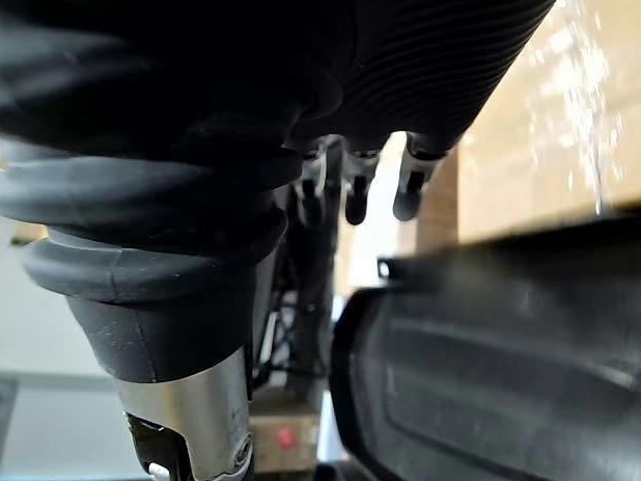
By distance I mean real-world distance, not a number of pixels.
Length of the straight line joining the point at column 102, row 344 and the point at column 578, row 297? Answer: My estimate is 17.1 cm.
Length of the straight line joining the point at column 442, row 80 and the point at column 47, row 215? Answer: My estimate is 8.4 cm.
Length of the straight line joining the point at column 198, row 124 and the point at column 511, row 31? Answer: My estimate is 6.2 cm.
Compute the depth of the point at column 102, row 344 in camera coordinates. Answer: Somewhere near 6.3 cm.
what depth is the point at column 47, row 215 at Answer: 5.0 cm or so.
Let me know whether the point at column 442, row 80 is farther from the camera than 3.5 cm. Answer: Yes
